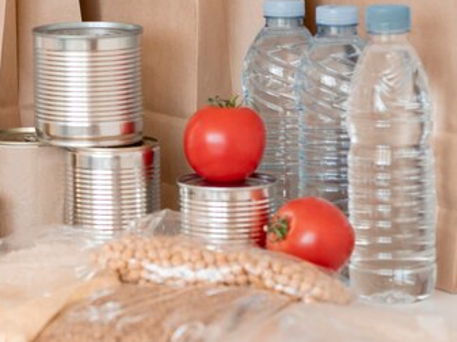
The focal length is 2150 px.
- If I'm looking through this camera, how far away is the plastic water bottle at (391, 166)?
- 5.2 feet
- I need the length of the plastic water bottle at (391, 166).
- 0.7 feet
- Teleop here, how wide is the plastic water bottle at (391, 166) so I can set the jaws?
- 0.2 feet
